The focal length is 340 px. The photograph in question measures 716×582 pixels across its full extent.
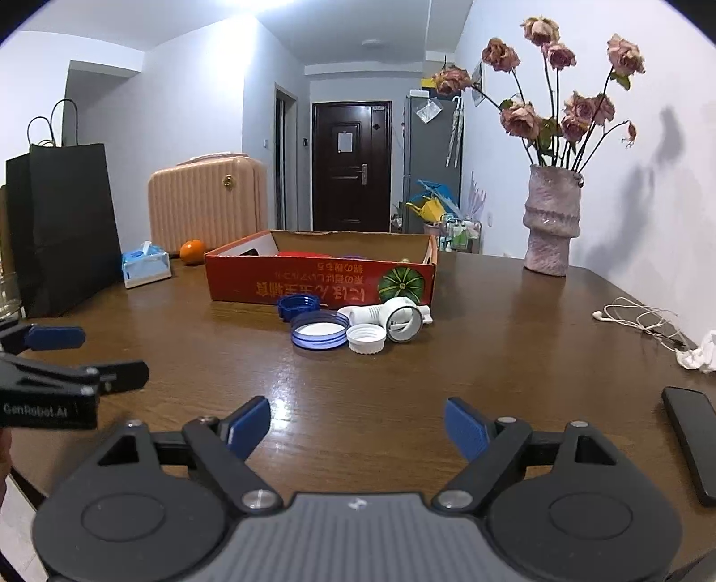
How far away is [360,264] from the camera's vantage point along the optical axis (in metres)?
0.41

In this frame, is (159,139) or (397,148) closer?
(159,139)

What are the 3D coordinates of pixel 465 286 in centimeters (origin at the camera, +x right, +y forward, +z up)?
(18.2, 54.7, 5.8)

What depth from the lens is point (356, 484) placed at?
0.622 feet

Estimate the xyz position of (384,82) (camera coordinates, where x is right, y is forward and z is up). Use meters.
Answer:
(0.370, 3.969, 3.493)

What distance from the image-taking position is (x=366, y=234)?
61.2 cm

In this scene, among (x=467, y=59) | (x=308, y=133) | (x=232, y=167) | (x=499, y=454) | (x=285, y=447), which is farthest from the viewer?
(x=308, y=133)

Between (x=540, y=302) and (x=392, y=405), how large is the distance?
1.189ft

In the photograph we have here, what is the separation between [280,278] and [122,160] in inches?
146.67

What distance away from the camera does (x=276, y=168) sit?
359.5 centimetres

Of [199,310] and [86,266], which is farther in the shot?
[86,266]

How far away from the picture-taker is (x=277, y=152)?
357.7 cm

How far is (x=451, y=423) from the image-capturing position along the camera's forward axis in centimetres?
13.2

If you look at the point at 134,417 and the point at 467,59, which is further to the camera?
the point at 467,59

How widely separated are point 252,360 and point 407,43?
171.13 inches

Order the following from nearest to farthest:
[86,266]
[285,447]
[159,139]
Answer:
[285,447] < [86,266] < [159,139]

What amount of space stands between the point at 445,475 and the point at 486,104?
2404 millimetres

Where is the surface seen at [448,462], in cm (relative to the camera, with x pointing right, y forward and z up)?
(6.1, 20.5, -9.6)

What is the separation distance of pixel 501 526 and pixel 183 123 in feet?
11.69

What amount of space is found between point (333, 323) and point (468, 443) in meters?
0.29

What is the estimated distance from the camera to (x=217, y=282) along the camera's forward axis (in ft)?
1.51

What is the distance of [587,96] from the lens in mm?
626

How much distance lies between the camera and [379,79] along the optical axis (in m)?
3.95
